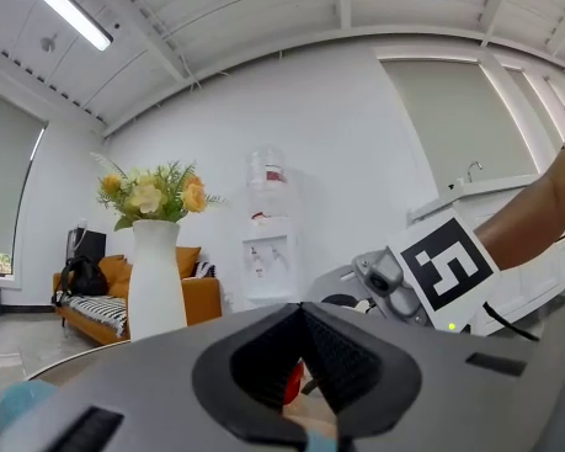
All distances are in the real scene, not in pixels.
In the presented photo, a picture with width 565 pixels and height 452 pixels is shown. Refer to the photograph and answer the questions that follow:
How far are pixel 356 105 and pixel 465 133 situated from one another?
1.102 metres

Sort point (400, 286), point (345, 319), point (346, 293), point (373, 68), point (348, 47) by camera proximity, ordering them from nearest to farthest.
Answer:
point (345, 319), point (400, 286), point (346, 293), point (373, 68), point (348, 47)

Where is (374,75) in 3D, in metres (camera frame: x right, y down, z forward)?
(0.849, -1.403, 1.289)

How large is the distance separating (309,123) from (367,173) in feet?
2.099

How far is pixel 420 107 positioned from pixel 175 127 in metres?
2.678

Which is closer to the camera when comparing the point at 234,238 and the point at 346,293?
the point at 346,293

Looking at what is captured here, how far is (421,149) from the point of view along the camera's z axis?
43.36 inches

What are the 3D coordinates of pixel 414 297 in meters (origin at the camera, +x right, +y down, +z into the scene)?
(0.105, 0.061, 0.127)

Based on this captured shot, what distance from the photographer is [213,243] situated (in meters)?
1.462

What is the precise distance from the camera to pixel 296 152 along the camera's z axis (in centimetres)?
138.1

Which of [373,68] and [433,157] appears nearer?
[433,157]

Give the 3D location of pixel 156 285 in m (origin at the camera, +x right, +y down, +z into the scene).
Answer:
(-0.191, 0.092, 0.254)

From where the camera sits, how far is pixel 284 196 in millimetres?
1139

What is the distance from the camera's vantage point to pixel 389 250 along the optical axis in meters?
0.134

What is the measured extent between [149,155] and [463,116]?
351.4cm

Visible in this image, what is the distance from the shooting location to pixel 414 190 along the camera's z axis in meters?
1.089

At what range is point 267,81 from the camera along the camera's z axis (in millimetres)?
1613

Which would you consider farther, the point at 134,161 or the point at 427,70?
the point at 134,161

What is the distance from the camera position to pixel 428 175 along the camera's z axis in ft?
3.500

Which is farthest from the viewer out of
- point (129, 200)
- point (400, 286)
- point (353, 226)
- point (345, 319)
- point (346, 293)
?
point (353, 226)

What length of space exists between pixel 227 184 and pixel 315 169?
2.445 feet

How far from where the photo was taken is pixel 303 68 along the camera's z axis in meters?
1.521

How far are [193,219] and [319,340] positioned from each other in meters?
1.677
